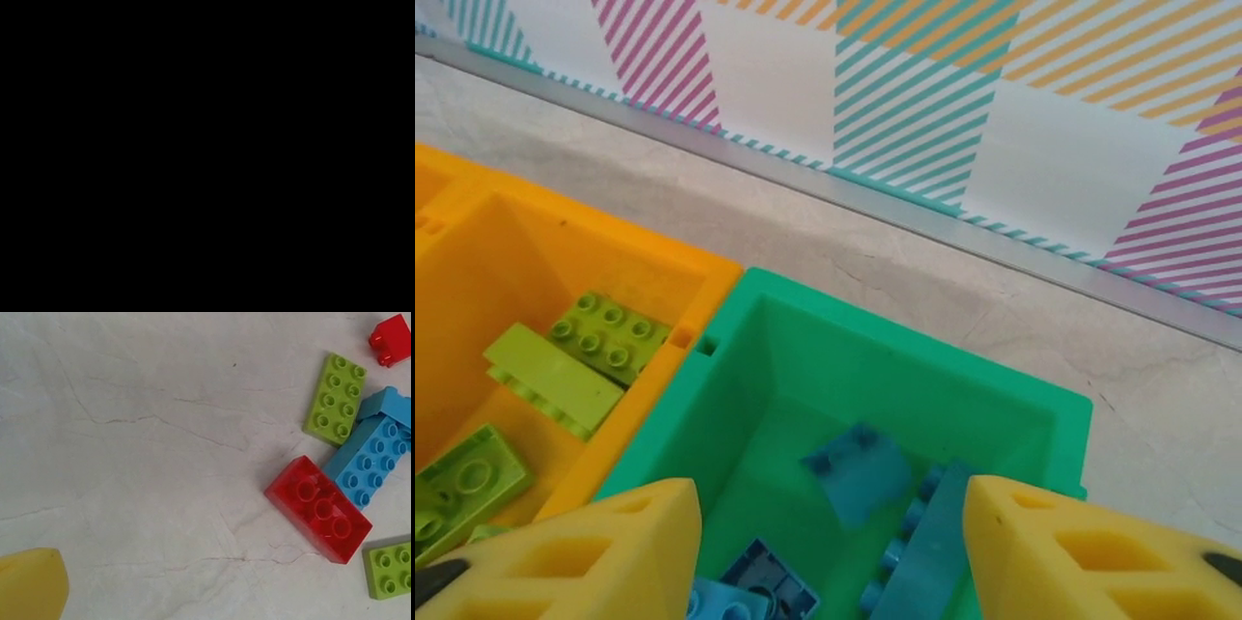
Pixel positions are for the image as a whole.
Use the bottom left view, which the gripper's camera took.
### Exercise: find the lateral displacement from the fingertips to the red brick at pixel [319, 509]. I need it in mm.
33 mm right

### The red brick at pixel [319, 509]: still ahead of the fingertips after they advance 60 mm in the direction they face? (yes/no)
yes

